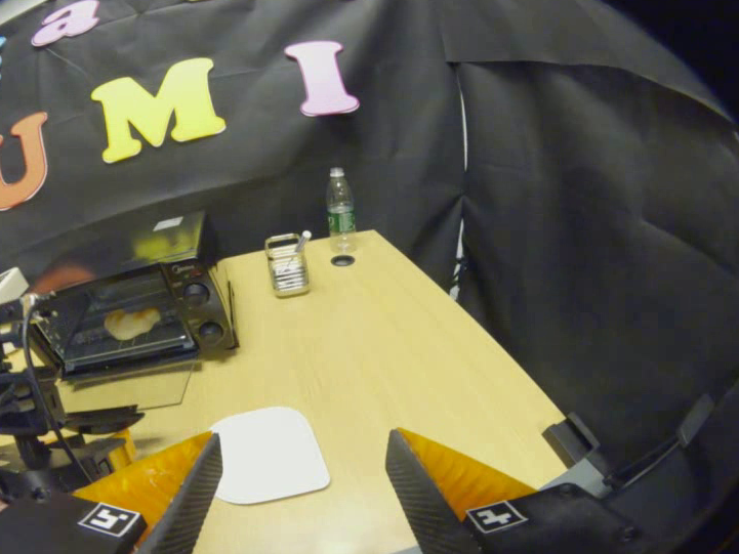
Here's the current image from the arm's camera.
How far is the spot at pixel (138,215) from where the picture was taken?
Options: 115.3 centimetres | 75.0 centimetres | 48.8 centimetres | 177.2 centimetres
75.0 centimetres

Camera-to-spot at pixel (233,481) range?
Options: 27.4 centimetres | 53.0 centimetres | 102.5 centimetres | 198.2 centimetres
27.4 centimetres

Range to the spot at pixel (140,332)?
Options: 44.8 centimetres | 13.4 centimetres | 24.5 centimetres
44.8 centimetres

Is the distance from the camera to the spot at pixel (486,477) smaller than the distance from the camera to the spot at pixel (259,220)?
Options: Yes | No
Yes

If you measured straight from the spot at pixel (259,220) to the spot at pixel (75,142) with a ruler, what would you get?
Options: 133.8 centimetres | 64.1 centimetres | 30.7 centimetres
64.1 centimetres

